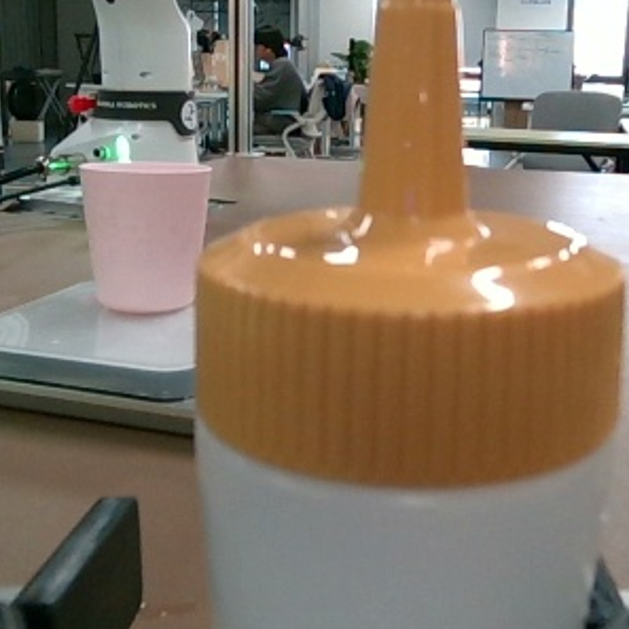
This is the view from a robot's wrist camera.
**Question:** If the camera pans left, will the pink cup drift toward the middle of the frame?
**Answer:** yes

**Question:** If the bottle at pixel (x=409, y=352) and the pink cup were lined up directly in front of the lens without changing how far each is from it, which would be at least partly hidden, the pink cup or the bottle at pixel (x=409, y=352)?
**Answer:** the pink cup

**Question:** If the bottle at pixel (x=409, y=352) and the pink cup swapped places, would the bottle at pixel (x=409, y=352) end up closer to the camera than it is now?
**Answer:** no

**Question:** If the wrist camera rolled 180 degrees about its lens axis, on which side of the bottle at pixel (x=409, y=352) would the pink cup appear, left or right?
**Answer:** right

